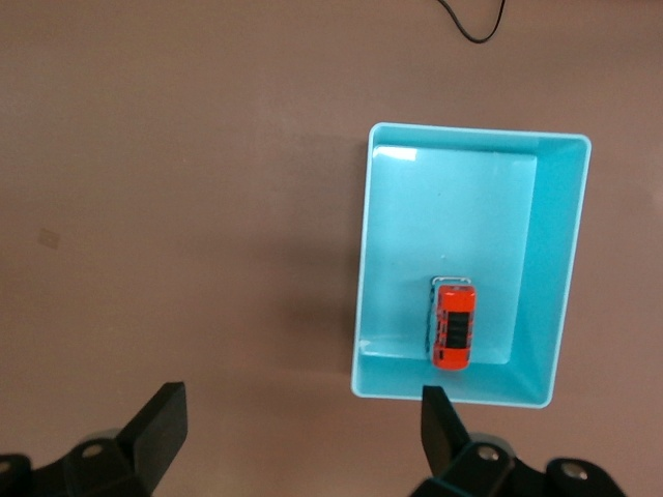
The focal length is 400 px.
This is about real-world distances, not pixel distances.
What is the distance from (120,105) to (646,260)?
0.747 m

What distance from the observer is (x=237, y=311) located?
0.570 meters

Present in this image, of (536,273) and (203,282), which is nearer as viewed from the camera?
(536,273)

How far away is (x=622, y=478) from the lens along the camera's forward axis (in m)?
0.593

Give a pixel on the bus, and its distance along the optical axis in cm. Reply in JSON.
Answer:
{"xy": [454, 326], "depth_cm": 51.1}

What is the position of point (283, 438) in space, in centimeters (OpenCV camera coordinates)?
(-7.6, 28.2, 59.6)

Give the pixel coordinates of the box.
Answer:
(370, 259)

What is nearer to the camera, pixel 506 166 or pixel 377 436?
pixel 506 166

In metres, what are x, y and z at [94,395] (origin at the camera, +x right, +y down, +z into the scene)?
(-0.358, 0.217, 0.594)

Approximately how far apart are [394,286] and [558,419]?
317 millimetres

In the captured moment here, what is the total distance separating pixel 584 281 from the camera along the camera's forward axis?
553 millimetres

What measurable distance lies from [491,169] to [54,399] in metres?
0.715

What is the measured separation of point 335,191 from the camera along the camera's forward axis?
1.782ft

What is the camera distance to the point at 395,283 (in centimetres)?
56.0

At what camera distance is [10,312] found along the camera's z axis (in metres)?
0.578

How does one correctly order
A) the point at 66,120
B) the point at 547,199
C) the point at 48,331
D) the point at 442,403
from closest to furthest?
the point at 442,403, the point at 547,199, the point at 66,120, the point at 48,331

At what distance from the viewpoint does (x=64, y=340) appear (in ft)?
1.911

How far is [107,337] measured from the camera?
58.0cm

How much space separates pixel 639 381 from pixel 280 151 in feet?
1.986
